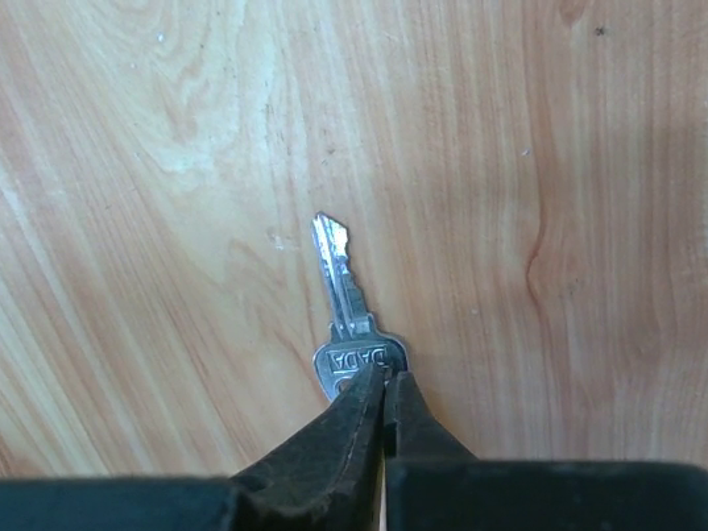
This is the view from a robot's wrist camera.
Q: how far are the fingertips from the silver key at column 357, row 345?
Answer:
Around 12 mm, I'd say.
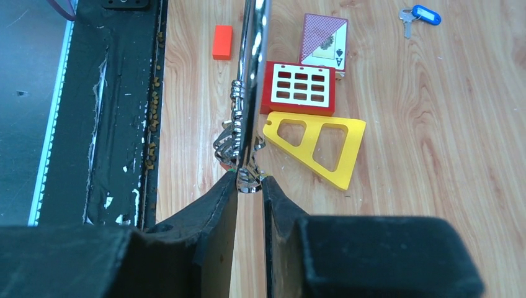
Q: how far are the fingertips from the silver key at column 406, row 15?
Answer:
Around 419 mm, I'd say.
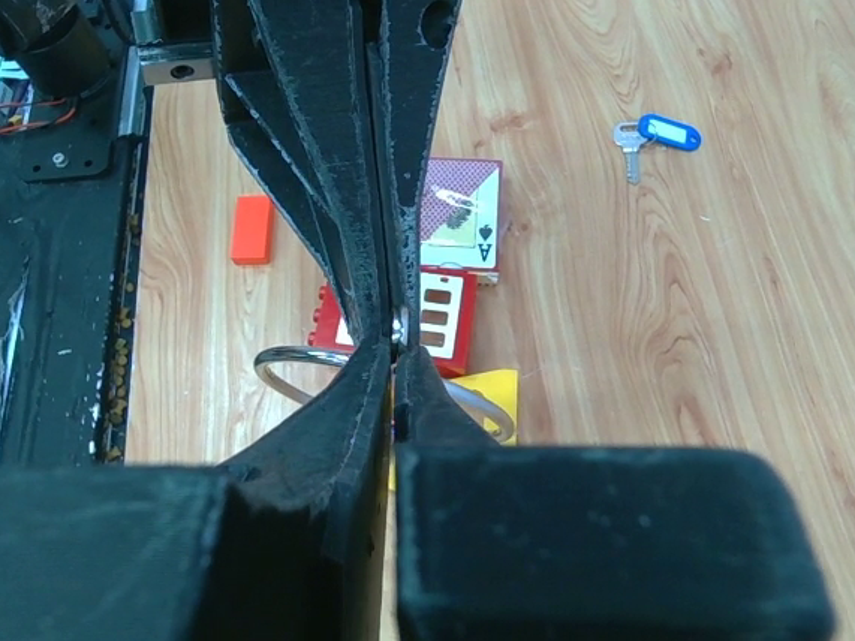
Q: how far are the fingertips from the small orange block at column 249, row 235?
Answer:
Around 333 mm, I'd say.
